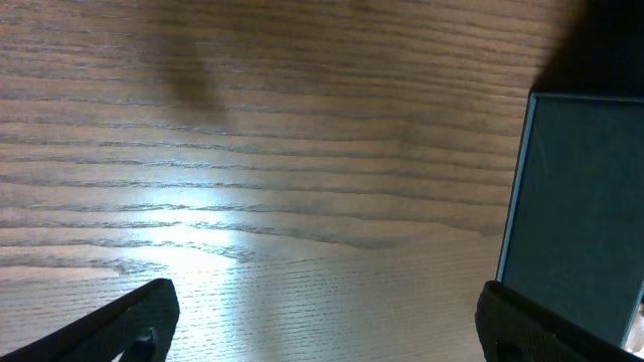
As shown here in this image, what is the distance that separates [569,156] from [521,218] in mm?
53

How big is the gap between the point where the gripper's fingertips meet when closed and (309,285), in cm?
11.2

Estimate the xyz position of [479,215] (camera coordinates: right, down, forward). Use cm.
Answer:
(10.4, 2.3, 21.9)

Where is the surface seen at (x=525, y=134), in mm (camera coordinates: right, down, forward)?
(126, -30, 203)

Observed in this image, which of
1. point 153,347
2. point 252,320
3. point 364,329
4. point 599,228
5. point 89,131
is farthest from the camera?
point 364,329

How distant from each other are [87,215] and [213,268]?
2.66 inches

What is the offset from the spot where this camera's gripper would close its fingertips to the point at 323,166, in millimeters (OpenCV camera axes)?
(0, -42, 85)

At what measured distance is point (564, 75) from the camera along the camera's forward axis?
20.0 cm

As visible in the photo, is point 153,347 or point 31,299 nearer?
point 153,347

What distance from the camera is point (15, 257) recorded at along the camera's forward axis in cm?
15.6

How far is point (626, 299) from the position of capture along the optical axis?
0.159m

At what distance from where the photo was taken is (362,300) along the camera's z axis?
0.217m

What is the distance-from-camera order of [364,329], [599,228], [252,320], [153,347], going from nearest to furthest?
[153,347], [599,228], [252,320], [364,329]

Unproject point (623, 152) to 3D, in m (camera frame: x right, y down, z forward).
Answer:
(0.142, -0.014, 0.153)

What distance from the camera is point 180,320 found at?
188mm

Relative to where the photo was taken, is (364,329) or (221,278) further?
(364,329)

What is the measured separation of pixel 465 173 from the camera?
20.5cm

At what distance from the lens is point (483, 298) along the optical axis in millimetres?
92

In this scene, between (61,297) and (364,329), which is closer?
(61,297)

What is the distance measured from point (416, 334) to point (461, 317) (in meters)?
0.038

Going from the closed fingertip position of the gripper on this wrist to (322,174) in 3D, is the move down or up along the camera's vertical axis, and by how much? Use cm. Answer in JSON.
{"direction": "up", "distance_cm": 3.8}

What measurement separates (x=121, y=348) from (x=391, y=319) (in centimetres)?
19.2

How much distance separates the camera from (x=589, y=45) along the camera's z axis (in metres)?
0.197

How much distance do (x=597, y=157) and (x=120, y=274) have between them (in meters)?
0.254

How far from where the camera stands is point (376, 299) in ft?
0.721

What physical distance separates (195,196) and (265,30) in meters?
0.088

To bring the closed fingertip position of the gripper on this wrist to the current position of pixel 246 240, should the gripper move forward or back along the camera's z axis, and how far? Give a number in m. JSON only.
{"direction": "forward", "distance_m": 0.087}
